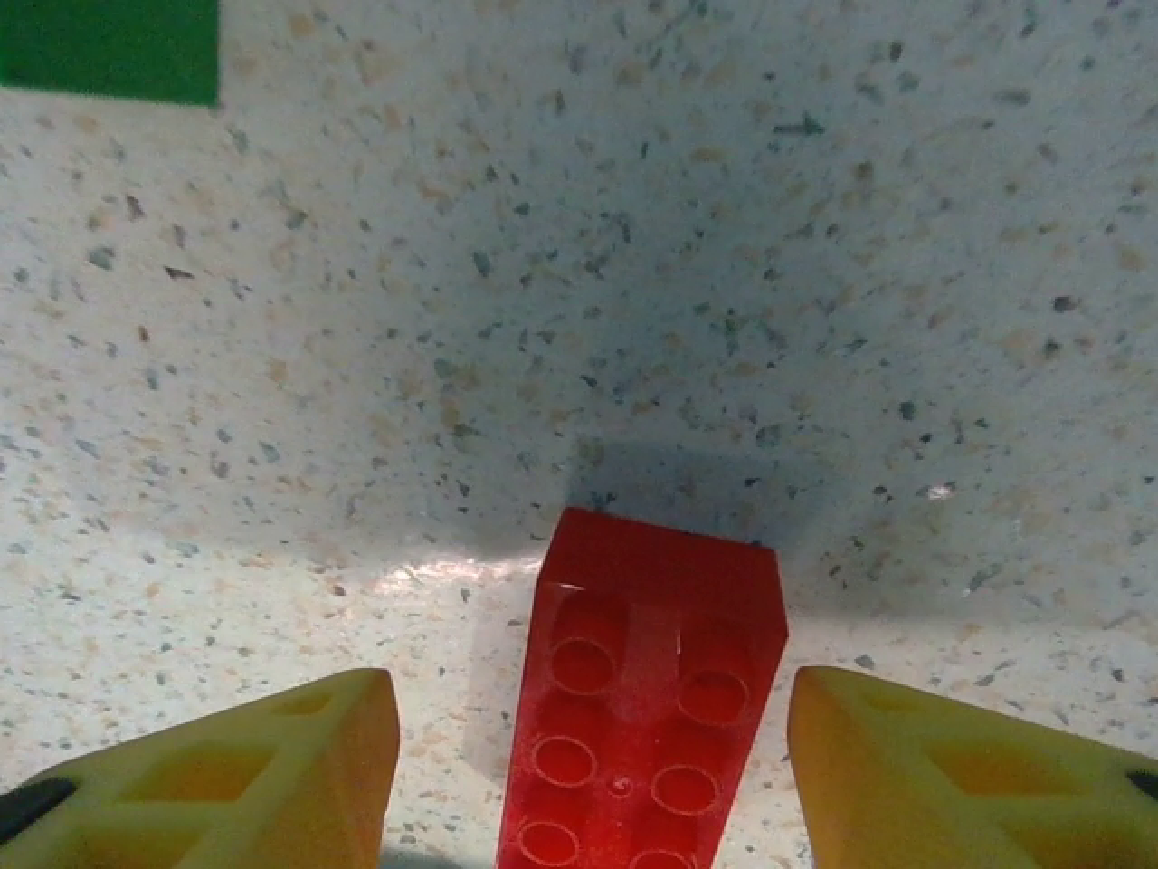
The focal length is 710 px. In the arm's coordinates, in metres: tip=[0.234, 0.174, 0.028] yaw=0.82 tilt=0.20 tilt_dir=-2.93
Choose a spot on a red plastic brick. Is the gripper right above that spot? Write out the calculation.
Red plastic brick: pixel (657, 638)
Where the gripper would land: (592, 705)
Gap right in the picture ≈ 0.008 m
Gap up in the picture ≈ 0.012 m
Picture right, in the arm's axes = (cos(yaw), sin(yaw)) = (cos(0.82), sin(0.82)) = (0.682, 0.731)
Picture up, in the arm's axes = (-sin(yaw), cos(yaw)) = (-0.731, 0.682)
Move = gap right × picture right + gap up × picture up = 0.008 × (0.682, 0.731) + 0.012 × (-0.731, 0.682) = (-0.003, 0.014) m
Target = tip + move = (0.234, 0.174) + (-0.003, 0.014) = (0.231, 0.188) m
Length of the move = √((-0.003)² + 0.014²) = 0.014 m
Lined up (within 0.02 m)? 0.014 < 0.02, so yes
